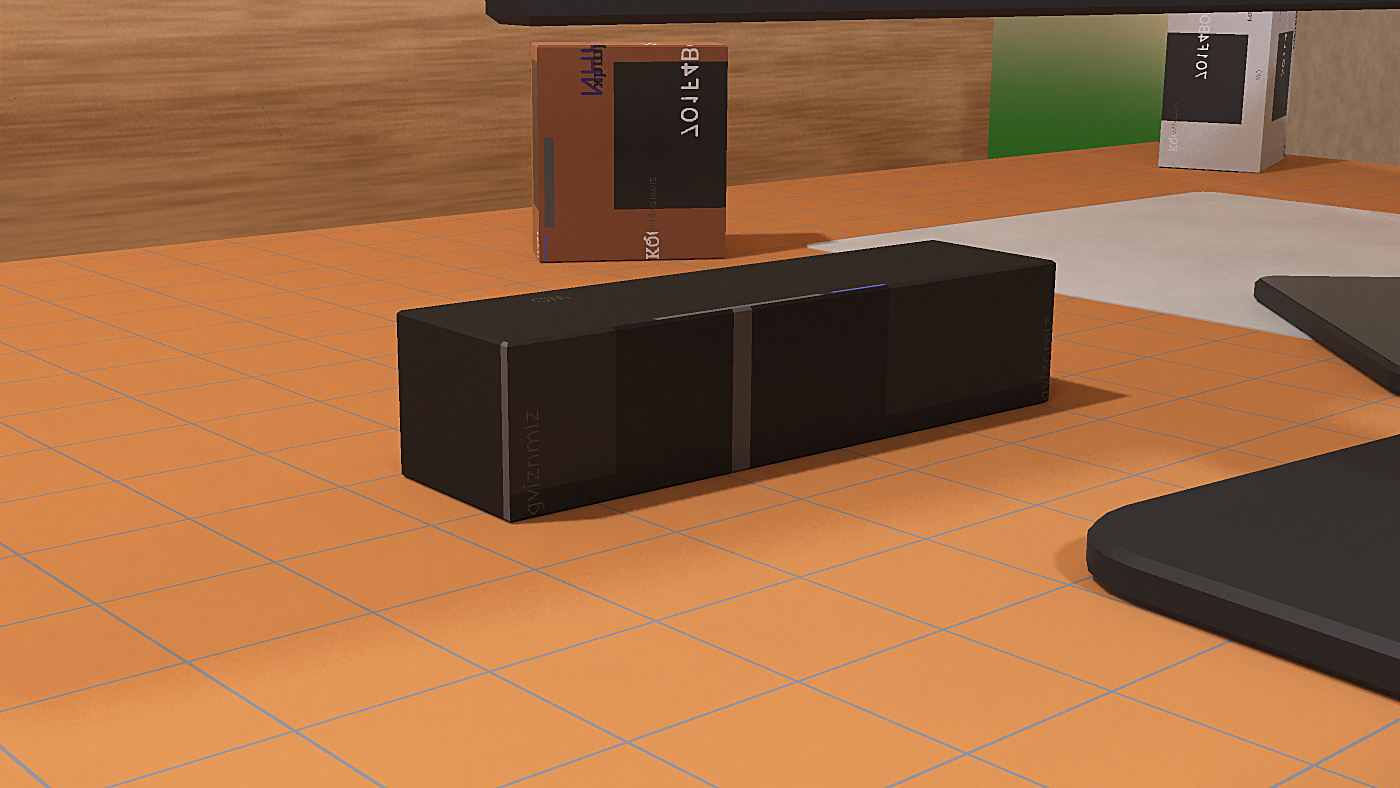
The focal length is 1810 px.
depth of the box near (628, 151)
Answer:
approx. 722 mm
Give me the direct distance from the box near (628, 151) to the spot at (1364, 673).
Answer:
approx. 460 mm
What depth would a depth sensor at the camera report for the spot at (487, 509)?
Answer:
approx. 403 mm
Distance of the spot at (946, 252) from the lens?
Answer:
approx. 510 mm
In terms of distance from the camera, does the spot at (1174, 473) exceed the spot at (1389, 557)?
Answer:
yes
